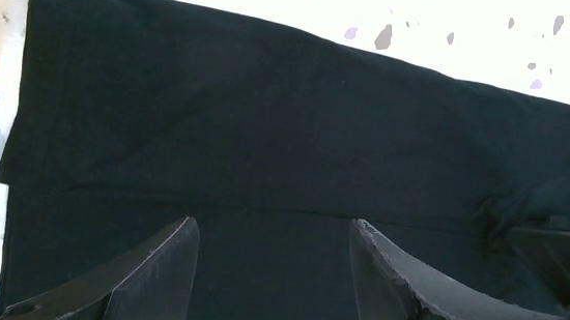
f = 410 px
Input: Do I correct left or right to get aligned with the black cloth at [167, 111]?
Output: Left.
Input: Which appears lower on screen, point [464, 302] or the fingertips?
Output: Point [464, 302].
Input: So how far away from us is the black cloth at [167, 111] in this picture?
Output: Approximately 10.0 in.
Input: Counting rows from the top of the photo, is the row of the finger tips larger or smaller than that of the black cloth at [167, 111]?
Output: Larger.
